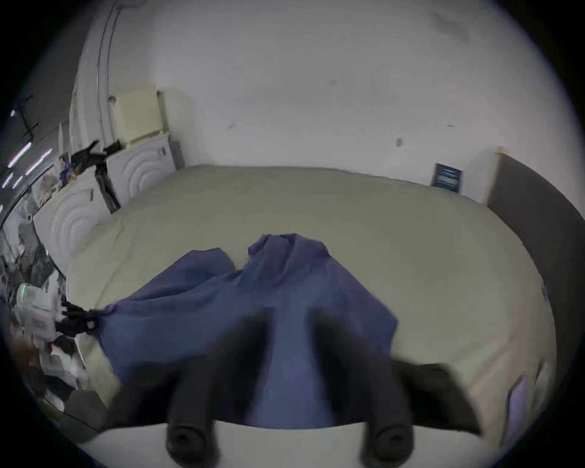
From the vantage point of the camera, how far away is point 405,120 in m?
0.580

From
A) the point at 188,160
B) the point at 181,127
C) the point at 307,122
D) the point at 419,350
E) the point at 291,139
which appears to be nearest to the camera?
the point at 419,350

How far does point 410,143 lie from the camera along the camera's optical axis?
63.4cm

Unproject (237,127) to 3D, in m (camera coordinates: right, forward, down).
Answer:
(-0.345, 0.917, -0.672)

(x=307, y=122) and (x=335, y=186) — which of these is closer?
(x=335, y=186)

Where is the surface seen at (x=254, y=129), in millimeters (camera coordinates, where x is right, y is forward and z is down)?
(-226, 894, -624)

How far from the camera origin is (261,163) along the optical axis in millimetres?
1019

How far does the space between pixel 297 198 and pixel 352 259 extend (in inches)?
11.79

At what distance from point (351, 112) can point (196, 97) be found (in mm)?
1064

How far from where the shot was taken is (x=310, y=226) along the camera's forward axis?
427 millimetres

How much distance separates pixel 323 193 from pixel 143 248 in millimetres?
608

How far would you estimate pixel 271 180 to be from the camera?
2.375 ft

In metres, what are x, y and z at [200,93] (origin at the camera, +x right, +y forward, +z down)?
(-0.639, 0.824, -0.981)

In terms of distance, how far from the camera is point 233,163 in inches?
43.03

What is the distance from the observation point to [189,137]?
42.82 inches

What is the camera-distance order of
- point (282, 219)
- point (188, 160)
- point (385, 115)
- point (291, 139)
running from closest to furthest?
point (282, 219) → point (385, 115) → point (291, 139) → point (188, 160)

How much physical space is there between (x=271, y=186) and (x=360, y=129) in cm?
52.6

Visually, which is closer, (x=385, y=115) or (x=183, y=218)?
(x=183, y=218)

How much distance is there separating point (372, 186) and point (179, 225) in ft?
2.307

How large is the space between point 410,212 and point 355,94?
2.003 feet

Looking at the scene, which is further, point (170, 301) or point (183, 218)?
point (183, 218)

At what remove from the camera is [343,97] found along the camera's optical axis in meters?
0.630

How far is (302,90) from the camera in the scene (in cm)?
67.4
